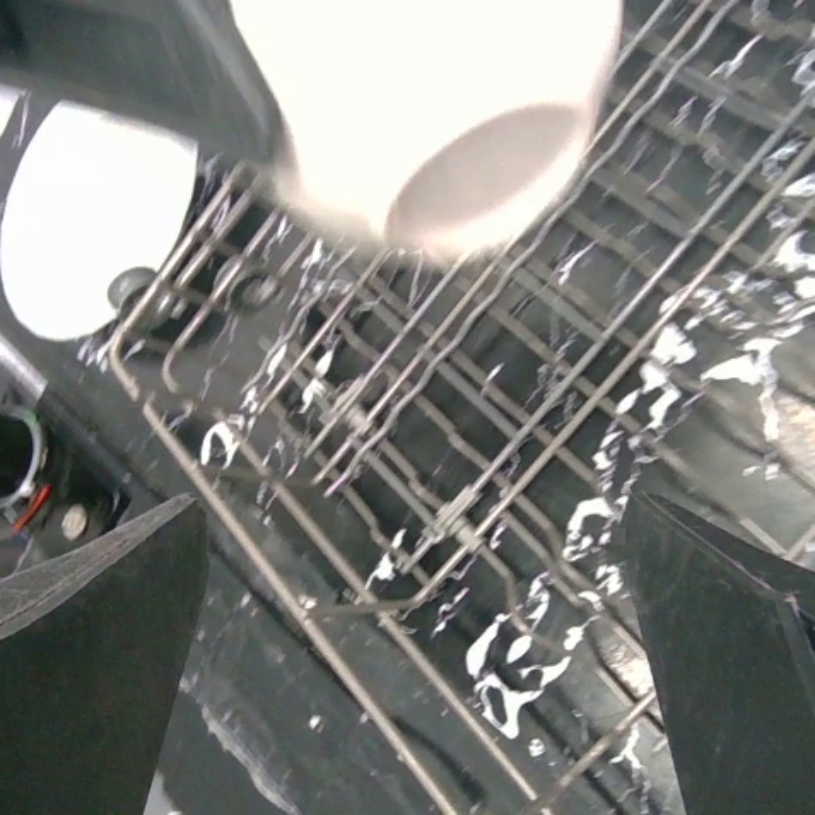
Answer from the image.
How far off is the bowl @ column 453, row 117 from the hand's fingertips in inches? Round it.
About 3 inches.
